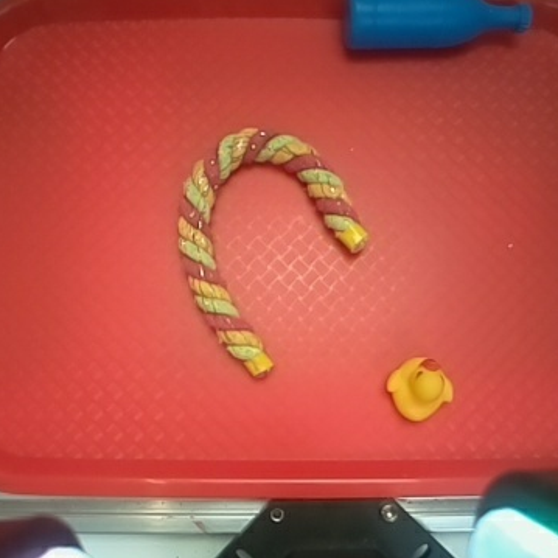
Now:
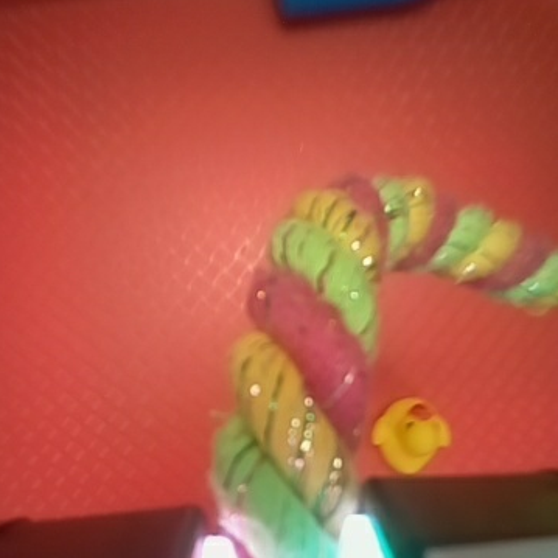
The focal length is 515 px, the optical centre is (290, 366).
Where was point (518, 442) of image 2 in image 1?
[512, 412]
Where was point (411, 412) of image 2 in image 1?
[421, 364]
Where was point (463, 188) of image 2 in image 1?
[480, 196]
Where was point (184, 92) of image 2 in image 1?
[263, 97]
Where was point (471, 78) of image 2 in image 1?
[495, 110]
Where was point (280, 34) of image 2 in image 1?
[344, 63]
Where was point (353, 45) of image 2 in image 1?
[401, 76]
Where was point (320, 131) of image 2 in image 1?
[368, 139]
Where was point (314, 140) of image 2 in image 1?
[362, 145]
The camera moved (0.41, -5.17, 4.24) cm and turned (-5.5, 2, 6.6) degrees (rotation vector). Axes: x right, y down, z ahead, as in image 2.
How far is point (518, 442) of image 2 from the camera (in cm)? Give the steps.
Match in image 1: (512, 412)
Lens distortion: small
Corrected for the turn = (512, 412) rotated by (5.5, -2, -6.6) degrees = (492, 338)
Shift in y = 338 - 442 = -104 px
Pixels from centre = 338 - 366 = -28 px
Depth = (focal length * move down - pixels from centre * move ahead) / shift = (515 * (-5.17) - (-28) * 4.24) / (-104) = (-2662.55 - (-118.72)) / (-104) = -2543.83 / (-104) = 24.5 cm
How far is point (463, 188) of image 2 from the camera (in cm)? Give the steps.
Match in image 1: (480, 196)
Lens distortion: small
Corrected for the turn = (480, 196) rotated by (5.5, -2, -6.6) degrees = (443, 121)
Shift in y = 121 - 188 = -67 px
Pixels from centre = 121 - 366 = -245 px
Depth = (focal length * move down - pixels from centre * move ahead) / shift = (515 * (-5.17) - (-245) * 4.24) / (-67) = (-2662.55 - (-1038.8)) / (-67) = -1623.75 / (-67) = 24.2 cm
